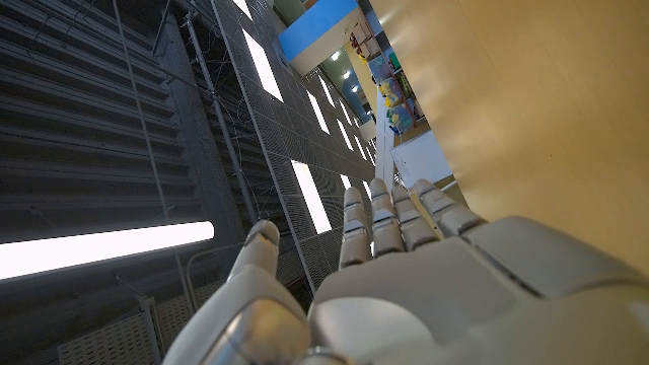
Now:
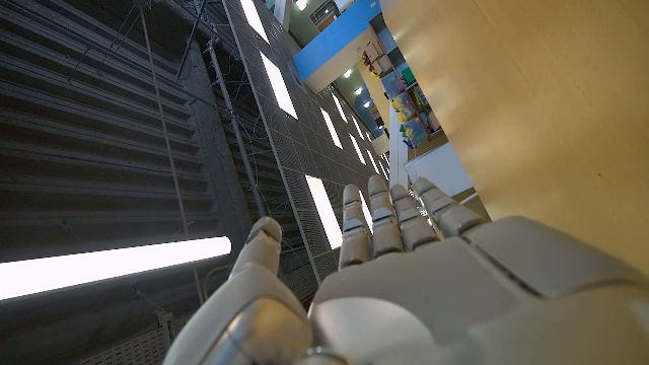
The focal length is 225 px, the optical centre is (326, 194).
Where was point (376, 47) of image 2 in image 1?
[364, 28]
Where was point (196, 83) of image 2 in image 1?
[173, 61]
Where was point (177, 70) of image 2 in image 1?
[153, 45]
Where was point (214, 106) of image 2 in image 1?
[194, 87]
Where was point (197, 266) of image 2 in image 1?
[179, 251]
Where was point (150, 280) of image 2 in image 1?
[130, 265]
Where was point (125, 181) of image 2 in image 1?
[98, 165]
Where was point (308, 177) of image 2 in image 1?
[294, 162]
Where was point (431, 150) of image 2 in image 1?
[415, 137]
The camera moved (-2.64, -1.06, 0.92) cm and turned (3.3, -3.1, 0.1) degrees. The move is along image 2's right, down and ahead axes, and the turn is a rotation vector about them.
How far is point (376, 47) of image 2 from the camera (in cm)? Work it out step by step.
Match in image 1: (364, 28)
Lens distortion: small, but non-square pixels can throw off triangulation
Depth ≈ 535.6 cm
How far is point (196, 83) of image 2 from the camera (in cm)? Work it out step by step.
Match in image 1: (173, 61)
Lens distortion: small, but non-square pixels can throw off triangulation
Depth ≈ 323.0 cm
